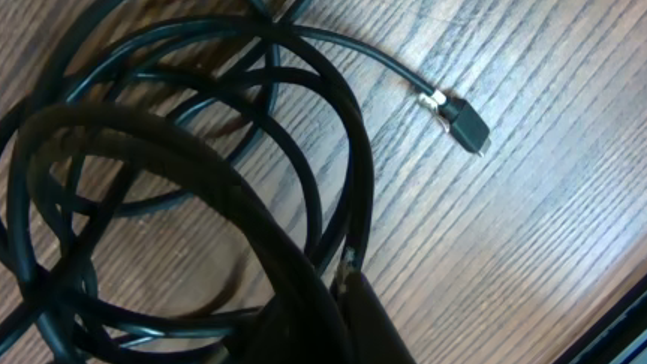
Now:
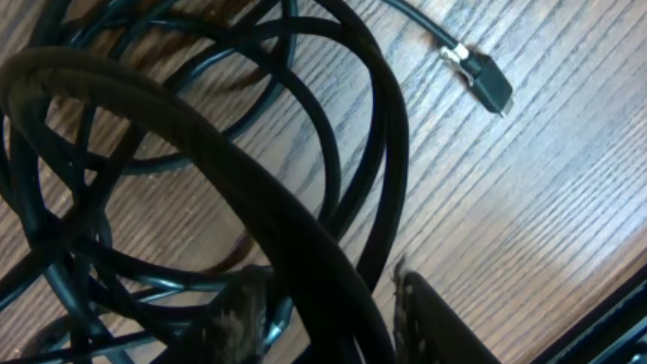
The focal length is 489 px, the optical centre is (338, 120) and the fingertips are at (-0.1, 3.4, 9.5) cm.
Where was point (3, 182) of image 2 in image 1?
out of view
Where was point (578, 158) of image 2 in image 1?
[556, 191]
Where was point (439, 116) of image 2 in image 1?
[419, 155]
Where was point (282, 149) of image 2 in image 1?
[268, 191]
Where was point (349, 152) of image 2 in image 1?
[333, 192]
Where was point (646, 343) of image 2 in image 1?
out of view
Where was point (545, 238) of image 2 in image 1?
[528, 270]
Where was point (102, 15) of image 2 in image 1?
[94, 70]
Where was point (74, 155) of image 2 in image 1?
[64, 200]
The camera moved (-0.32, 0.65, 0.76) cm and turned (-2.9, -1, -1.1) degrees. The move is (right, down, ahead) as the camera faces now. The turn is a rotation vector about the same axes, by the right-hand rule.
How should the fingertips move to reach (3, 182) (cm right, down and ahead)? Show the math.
Same point in image 1: out of view, so can't triangulate
Depth ≈ 14.7 cm
Right of the camera = (x - centre x) * depth / focal length = (3 - 338) * 14.7 / 489 = -10.1 cm
Down from the camera = (y - centre y) * depth / focal length = (182 - 120) * 14.7 / 489 = 1.9 cm
Offset = (right, down, depth) - fingertips = (-10.1, 1.9, 14.7) - (-0.1, 3.4, 9.5) = (-10.0, -1.5, 5.2) cm
Between the fingers? no
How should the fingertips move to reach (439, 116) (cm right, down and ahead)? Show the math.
Same point in image 1: (419, 155)
Lens distortion: small
Without the rotation = (419, 155) rotated by (2.9, 1, 1.1) degrees = (427, 132)
Shift in y = 132 - 116 = 16 px
Pixels from centre = 132 - 120 = 12 px
Depth = (focal length * move down - pixels from centre * move ahead) / shift = (489 * 0.65 - 12 * 0.76) / 16 = (317.85 - 9.12) / 16 = 308.73 / 16 = 19.3 cm
Right of the camera = (x - centre x) * depth / focal length = (439 - 338) * 19.3 / 489 = 4.0 cm
Down from the camera = (y - centre y) * depth / focal length = (116 - 120) * 19.3 / 489 = -0.2 cm
Offset = (right, down, depth) - fingertips = (4.0, -0.2, 19.3) - (-0.1, 3.4, 9.5) = (4.1, -3.6, 9.8) cm
Between the fingers? no
